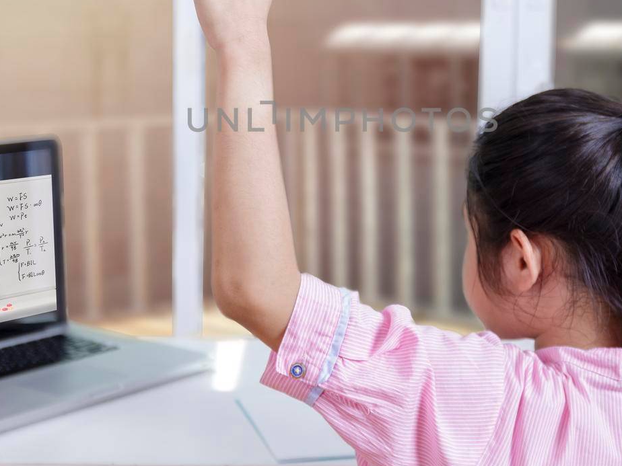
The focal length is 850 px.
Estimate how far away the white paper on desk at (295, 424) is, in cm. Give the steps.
Edge pixels: (236, 397), (354, 459)
True size: about 15.9 cm
Size in pixels = sqrt((354 - 236)^2 + (459 - 397)^2) = 133 px
Depth = focal length * true size / size in pixels = 850 * 15.9 / 133 = 101.6 cm
